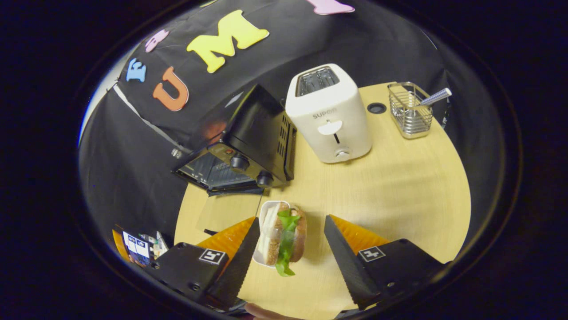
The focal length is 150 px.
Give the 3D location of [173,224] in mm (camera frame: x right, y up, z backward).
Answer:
(-987, -610, -856)

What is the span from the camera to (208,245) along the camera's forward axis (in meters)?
0.079

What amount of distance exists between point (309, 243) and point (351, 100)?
0.919 feet

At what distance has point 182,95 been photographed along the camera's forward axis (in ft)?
1.846

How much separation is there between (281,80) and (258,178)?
49.3 centimetres

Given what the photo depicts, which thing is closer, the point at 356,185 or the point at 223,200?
the point at 356,185

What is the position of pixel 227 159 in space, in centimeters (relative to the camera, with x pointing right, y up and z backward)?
(-10.3, 0.8, -23.8)

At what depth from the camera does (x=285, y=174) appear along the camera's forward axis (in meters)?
0.316

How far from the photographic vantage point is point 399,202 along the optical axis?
0.183 m

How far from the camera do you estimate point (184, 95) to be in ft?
1.855

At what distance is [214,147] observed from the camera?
21.0cm

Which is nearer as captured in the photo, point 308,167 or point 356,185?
point 356,185

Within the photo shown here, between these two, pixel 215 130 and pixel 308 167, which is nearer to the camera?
pixel 215 130

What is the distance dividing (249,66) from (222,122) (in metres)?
0.439

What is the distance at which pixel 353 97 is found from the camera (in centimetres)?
16.5

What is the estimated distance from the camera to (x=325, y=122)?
0.205 m

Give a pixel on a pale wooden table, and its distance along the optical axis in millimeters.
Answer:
(400,186), 196 millimeters

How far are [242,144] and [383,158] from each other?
10.81 inches
